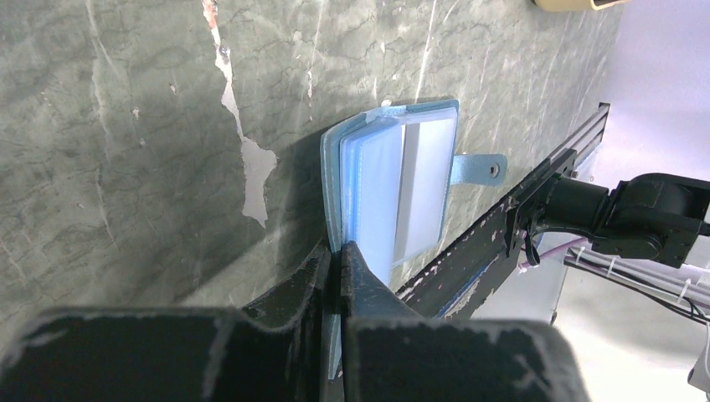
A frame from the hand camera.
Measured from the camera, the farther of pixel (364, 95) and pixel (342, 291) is pixel (364, 95).
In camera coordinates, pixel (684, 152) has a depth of 0.57m.
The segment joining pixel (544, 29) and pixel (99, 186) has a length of 0.35m.
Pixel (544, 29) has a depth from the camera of 0.31m.
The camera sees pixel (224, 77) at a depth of 0.12m.
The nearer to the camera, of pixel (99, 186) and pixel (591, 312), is pixel (99, 186).
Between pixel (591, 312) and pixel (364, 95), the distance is 1.07m.
